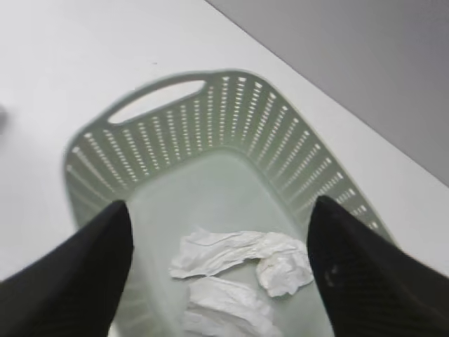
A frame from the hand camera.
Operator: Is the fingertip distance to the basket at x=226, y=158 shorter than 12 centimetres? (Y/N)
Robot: N.
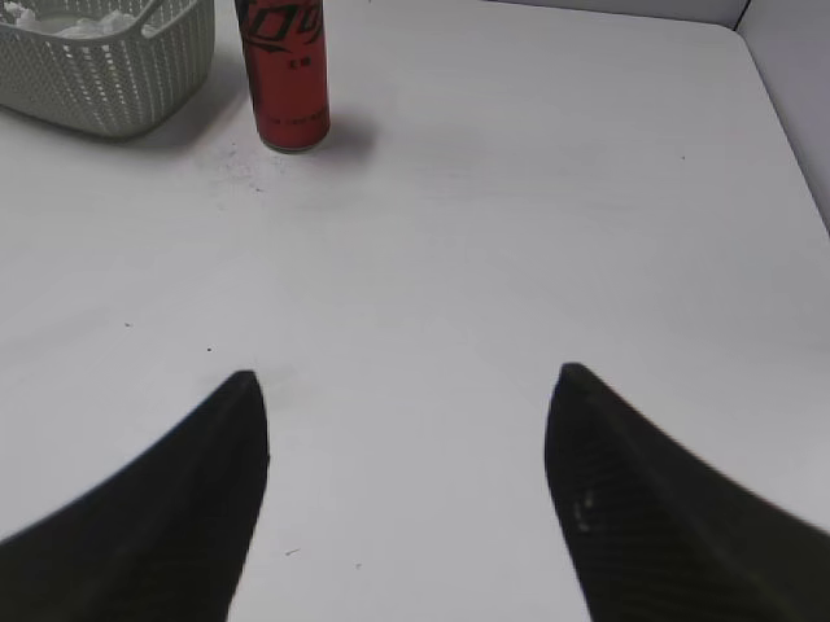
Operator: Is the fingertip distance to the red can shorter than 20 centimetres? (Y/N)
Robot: N.
